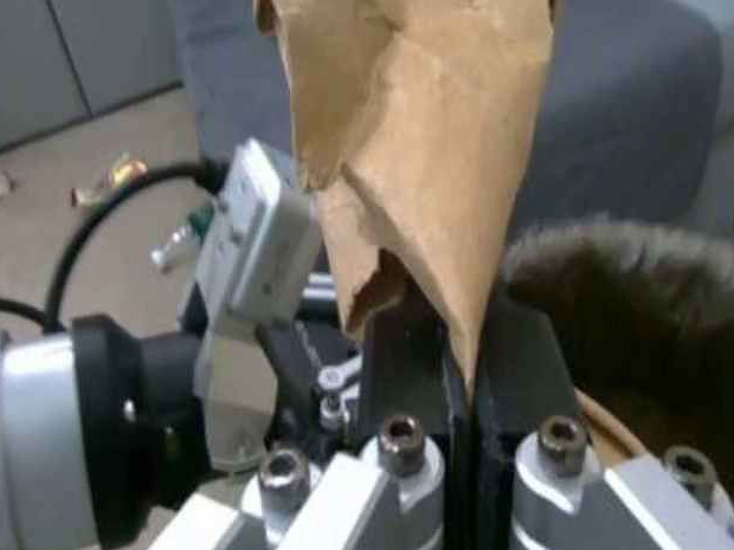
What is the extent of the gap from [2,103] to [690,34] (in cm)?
188.6

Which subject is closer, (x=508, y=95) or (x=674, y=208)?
(x=508, y=95)

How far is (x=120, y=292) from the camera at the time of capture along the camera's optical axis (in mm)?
1259

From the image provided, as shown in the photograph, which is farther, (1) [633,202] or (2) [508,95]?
(1) [633,202]

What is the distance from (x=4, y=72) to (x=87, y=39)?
0.810 ft

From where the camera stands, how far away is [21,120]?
6.158ft

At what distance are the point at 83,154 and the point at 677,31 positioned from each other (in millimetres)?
1695

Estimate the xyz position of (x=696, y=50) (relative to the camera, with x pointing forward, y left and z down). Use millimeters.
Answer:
(731, -426, -218)

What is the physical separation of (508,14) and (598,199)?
659 mm

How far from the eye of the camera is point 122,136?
6.187ft

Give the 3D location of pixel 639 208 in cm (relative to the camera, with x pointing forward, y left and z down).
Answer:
(75.2, -36.3, -6.6)

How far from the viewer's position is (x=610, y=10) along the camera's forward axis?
2.805 feet

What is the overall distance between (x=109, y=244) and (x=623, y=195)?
116.4 centimetres

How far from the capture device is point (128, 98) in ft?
6.358

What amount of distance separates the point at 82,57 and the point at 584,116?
65.31 inches

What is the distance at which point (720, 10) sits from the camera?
78.4 centimetres

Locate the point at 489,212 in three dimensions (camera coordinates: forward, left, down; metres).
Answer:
(0.115, -0.024, -0.009)

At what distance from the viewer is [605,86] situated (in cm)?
70.8

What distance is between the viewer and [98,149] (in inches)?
73.28

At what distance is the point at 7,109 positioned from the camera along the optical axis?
6.088 ft
